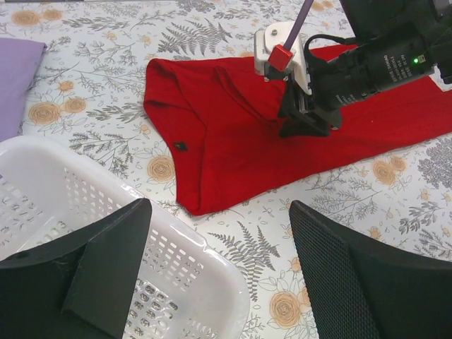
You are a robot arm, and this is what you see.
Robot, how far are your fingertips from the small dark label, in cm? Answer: 25.9
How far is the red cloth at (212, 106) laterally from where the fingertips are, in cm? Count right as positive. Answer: -1.2
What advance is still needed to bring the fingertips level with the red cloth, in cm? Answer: 28.0
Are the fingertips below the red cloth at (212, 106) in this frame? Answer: yes
